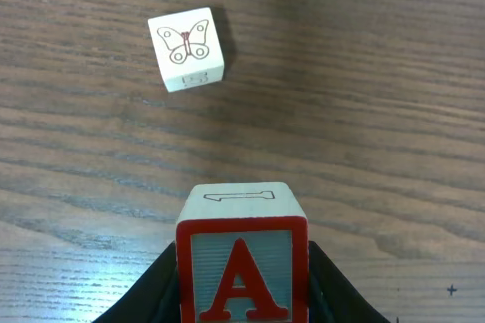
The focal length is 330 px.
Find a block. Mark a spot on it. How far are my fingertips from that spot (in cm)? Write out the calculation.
Where the fingertips would meet: pixel (238, 258), depth ≈ 9.5 cm
Block: pixel (242, 222), depth ≈ 7.3 cm
Forward = object depth − fingertip depth = 7.3 − 9.5 = -2.2 cm
Right of the fingertips ≈ 0.1 cm
Down from the fingertips ≈ -1.6 cm
Total distance = √(forward² + right² + down²) = √((-2.2)² + 0.1² + (-1.6)²) = 2.7 cm
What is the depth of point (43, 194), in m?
0.168
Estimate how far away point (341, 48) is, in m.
0.194
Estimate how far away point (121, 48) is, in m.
0.179
